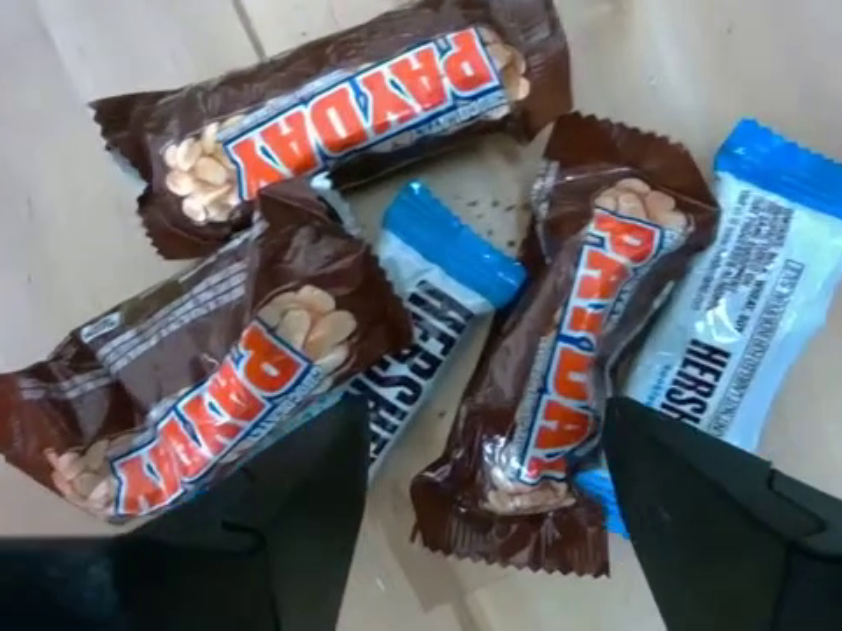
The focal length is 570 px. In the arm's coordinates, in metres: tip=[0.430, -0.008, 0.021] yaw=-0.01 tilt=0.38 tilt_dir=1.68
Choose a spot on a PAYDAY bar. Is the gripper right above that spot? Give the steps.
PAYDAY bar: at (576, 367)
Spot straight below the gripper: (490, 420)
Gap right in the picture: about 0.016 m
Gap up in the picture: about 0.010 m
Picture right, in the arm's axes = (cos(yaw), sin(yaw)) = (cos(-0.01), sin(-0.01)) = (1.000, -0.010)
Picture up, in the arm's axes = (-sin(yaw), cos(yaw)) = (0.010, 1.000)
Move = gap right * picture right + gap up * picture up = 0.016 * (1.000, -0.010) + 0.010 * (0.010, 1.000) = (0.016, 0.010) m
Target = tip + move = (0.430, -0.008) + (0.016, 0.010) = (0.446, 0.002) m
Distance to move = sqrt(0.016^2 + 0.010^2) = 0.019 m
Lined up (within 0.02 m)? 0.019 < 0.02, so yes
